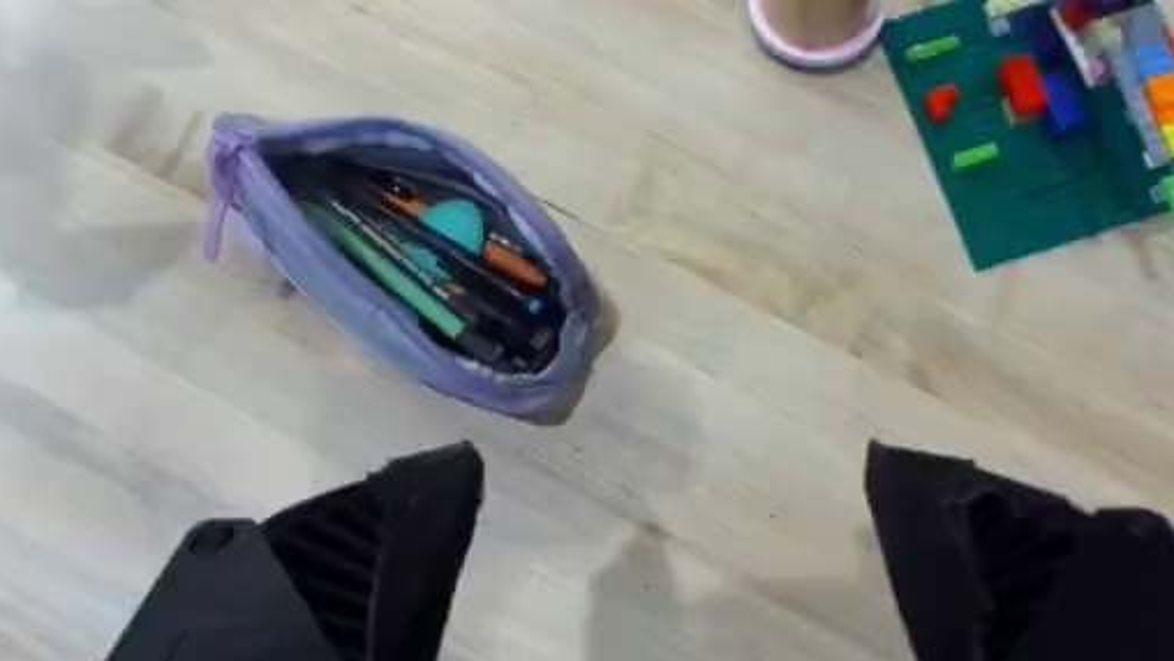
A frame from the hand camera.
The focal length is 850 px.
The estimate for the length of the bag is 202 mm.
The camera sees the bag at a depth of 382 mm.
